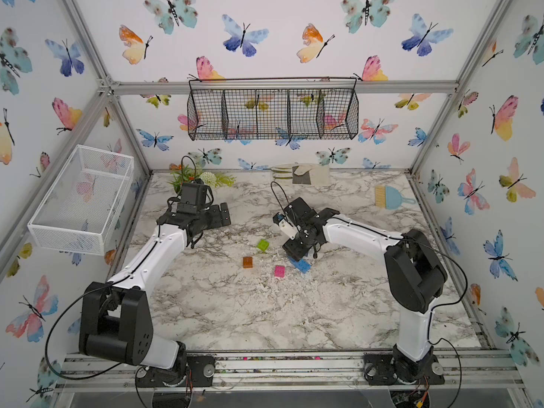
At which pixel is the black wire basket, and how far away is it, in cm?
(334, 114), 101.8 cm
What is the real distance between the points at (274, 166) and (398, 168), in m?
0.564
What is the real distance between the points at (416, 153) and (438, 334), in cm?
71.2
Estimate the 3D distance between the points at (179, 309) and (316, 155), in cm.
79.8
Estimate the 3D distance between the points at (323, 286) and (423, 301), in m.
0.434
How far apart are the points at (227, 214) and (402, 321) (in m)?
0.503
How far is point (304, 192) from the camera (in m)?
1.162
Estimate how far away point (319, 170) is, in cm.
124.0
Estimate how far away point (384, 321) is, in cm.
84.1
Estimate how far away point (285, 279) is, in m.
0.924
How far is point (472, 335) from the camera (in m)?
0.814
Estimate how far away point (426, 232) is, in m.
1.041
